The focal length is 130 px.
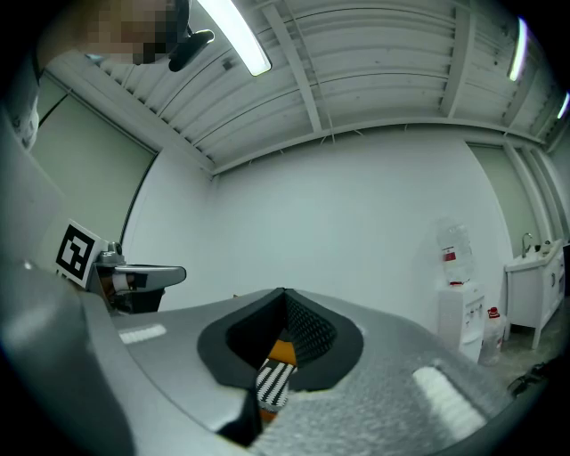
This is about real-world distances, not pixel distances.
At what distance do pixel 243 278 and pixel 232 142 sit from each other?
72.76 inches

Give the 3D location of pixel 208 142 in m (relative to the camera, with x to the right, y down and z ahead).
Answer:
(-1.135, -1.250, 1.654)

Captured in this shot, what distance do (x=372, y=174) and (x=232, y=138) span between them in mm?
1848

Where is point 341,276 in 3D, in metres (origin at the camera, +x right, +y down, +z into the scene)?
(0.464, 0.416, 1.024)

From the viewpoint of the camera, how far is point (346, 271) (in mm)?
1023

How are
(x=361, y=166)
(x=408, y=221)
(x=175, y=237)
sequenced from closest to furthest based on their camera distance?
(x=408, y=221), (x=361, y=166), (x=175, y=237)

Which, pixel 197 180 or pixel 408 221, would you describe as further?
pixel 197 180

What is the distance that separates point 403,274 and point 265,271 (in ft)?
4.02

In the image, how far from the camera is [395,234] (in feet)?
3.06

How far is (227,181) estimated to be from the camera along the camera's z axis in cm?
208.7

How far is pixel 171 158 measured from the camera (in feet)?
4.78

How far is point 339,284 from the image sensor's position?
3.309 ft

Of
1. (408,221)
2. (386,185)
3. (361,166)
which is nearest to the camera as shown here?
(408,221)

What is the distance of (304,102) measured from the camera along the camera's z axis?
1190 mm

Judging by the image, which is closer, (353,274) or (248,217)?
(353,274)

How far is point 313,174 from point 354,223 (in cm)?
71.7

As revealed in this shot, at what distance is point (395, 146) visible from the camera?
1.12 metres

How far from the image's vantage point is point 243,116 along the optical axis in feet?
4.40

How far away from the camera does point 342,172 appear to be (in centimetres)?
130.6

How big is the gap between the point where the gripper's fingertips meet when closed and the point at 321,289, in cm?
111.0

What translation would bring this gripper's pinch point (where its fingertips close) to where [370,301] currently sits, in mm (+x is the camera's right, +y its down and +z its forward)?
(668, 536, 761)

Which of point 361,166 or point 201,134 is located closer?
point 361,166

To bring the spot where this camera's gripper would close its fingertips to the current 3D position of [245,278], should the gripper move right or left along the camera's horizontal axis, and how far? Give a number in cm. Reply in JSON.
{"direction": "left", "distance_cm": 42.8}

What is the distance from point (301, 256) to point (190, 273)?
5.161 feet

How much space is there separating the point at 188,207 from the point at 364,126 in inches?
100.15

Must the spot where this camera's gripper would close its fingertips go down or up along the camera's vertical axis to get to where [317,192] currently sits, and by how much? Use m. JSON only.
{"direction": "up", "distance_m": 0.397}

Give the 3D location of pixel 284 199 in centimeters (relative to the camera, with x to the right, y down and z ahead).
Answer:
(-0.8, -29.4, 149.2)
